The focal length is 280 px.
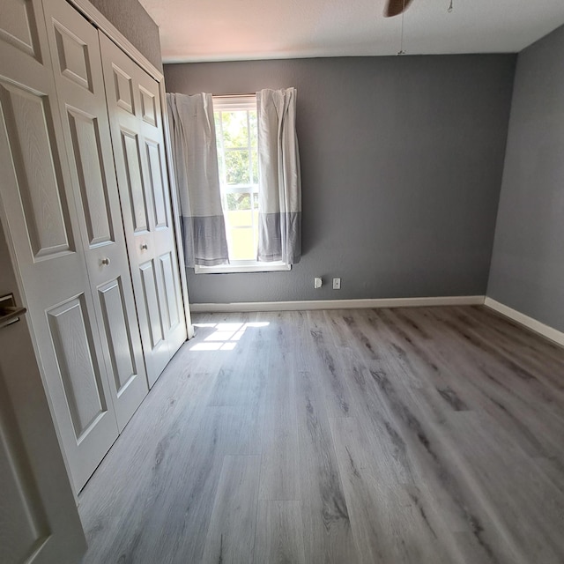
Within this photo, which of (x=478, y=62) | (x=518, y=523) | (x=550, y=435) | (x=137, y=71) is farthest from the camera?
(x=478, y=62)

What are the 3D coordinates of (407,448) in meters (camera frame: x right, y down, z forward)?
(0.63, 0.84, 1.41)

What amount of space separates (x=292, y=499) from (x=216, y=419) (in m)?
0.64

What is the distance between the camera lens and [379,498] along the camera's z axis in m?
1.18

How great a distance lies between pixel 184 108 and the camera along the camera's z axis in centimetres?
257

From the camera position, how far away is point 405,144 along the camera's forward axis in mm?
2787

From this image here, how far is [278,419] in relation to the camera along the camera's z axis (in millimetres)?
1613

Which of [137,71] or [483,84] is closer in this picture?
[137,71]

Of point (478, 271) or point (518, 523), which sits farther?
point (478, 271)

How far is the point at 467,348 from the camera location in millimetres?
2312

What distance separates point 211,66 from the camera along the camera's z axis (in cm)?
261

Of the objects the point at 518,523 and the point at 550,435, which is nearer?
the point at 518,523

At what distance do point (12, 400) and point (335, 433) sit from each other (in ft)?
4.46

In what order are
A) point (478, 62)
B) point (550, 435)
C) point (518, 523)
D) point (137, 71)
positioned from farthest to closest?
point (478, 62), point (137, 71), point (550, 435), point (518, 523)

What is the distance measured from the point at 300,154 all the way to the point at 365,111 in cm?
74

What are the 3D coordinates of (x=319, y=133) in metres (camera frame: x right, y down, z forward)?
(0.37, -1.46, 2.74)

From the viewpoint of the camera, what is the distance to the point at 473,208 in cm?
293

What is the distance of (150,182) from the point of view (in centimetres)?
193

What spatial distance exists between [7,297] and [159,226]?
4.63ft

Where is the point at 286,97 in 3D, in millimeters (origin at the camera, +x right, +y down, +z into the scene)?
(44, -1692, 2561)

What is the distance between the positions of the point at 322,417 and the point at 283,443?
0.29 m

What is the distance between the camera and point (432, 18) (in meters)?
2.08

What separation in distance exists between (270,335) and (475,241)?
95.0 inches
